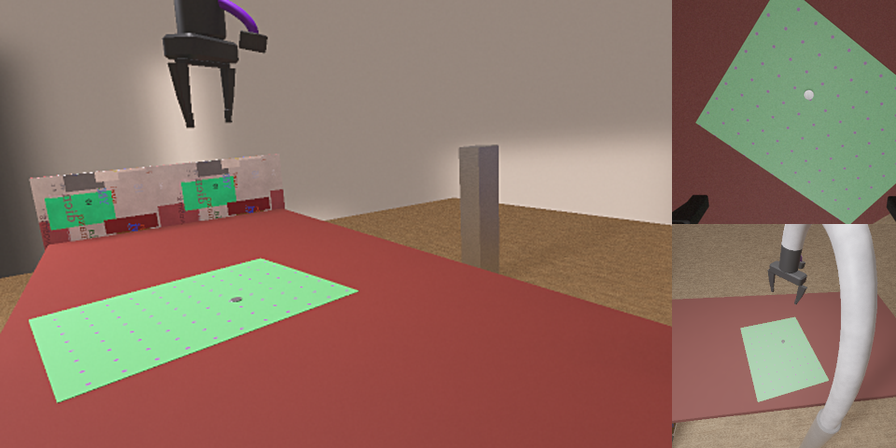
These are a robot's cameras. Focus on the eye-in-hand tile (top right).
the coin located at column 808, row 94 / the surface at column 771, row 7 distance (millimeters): 165
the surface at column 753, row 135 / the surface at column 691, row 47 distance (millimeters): 207
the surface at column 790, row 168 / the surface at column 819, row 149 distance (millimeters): 78
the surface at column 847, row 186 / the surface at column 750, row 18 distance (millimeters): 390
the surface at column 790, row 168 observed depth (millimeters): 420
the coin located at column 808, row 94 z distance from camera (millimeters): 366
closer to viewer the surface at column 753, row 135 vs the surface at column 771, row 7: surface at column 771, row 7
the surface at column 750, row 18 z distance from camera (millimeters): 344
